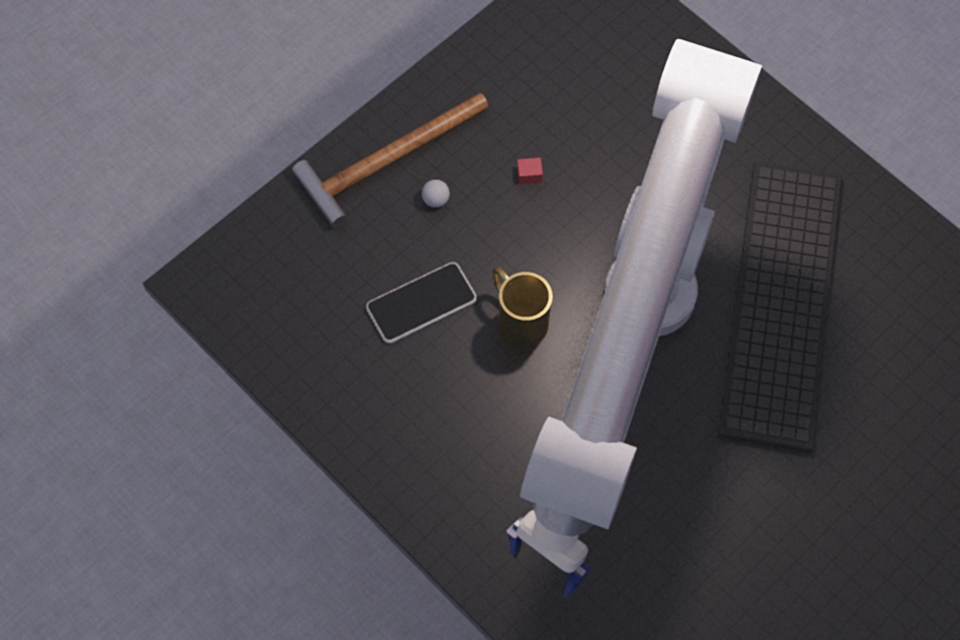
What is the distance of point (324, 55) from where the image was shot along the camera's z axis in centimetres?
320.5

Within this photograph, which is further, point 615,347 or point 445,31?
point 445,31

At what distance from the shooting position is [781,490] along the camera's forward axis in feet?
7.210

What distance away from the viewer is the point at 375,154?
7.818 feet

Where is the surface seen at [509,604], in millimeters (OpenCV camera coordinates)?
(39, 373, 2131)

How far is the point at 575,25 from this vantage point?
250.8 centimetres

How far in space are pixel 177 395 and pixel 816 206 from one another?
1203 millimetres

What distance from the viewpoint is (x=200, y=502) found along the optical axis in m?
2.822

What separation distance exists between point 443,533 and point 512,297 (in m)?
0.349

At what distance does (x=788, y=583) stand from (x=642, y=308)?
0.502 metres

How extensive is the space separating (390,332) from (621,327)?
0.505 meters

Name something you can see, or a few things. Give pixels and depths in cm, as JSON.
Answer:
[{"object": "ball", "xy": [435, 193], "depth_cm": 234.2}, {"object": "phone", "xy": [421, 302], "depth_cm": 230.2}]

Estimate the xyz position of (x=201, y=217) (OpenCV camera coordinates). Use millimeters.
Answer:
(-524, -193, 3054)

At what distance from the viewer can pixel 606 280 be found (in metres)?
2.296

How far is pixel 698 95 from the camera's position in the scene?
194.2 centimetres

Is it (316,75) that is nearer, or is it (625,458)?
(625,458)

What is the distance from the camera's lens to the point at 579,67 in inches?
97.49

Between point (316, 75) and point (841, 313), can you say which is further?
point (316, 75)
